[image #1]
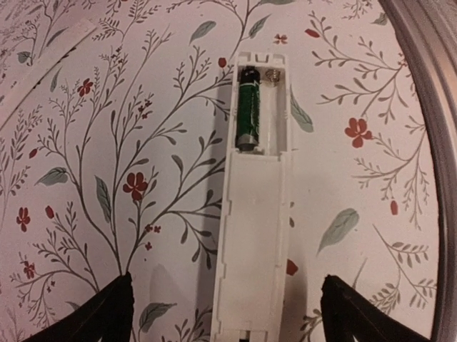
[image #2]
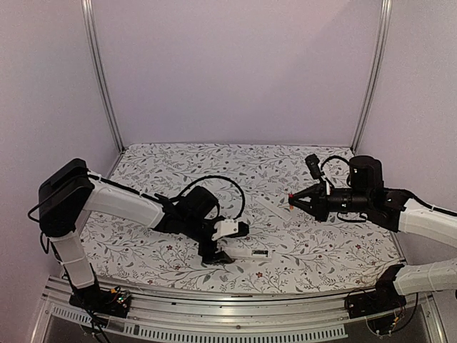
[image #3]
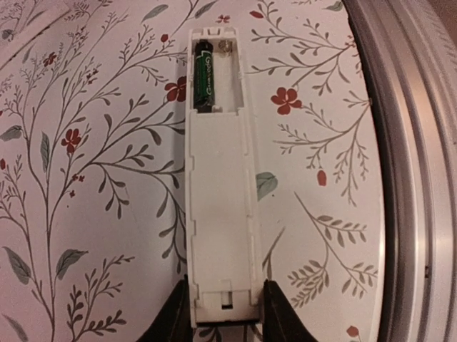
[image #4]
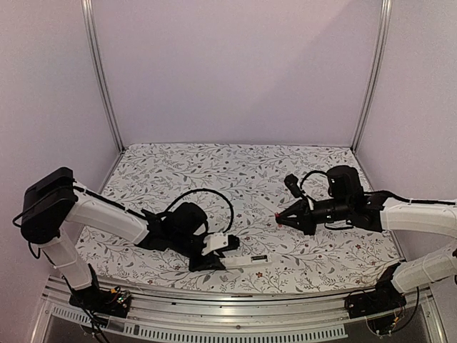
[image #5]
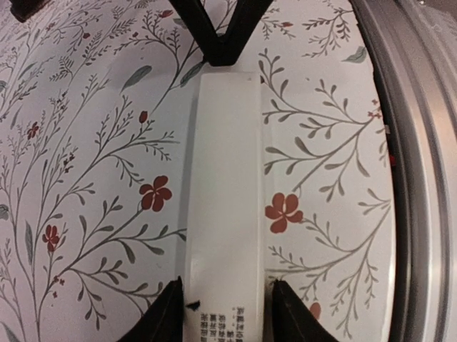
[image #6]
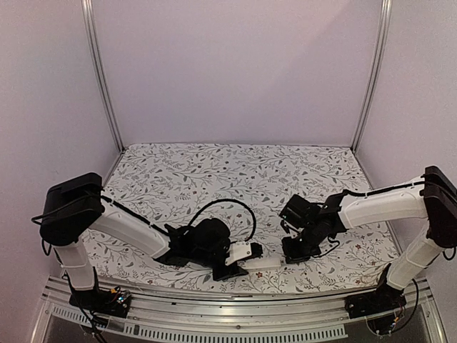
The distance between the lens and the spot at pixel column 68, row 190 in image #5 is 4.9 inches.
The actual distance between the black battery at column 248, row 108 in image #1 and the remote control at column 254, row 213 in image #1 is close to 1.9 inches.
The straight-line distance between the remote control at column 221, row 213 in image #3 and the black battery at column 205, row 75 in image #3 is 2.6 inches.
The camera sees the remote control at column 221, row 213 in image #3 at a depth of 3.6 inches.
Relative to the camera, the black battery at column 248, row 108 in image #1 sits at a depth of 4.4 inches.
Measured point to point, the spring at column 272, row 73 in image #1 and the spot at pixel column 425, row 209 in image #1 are 4.8 inches apart.
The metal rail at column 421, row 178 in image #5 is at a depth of 4.2 inches.
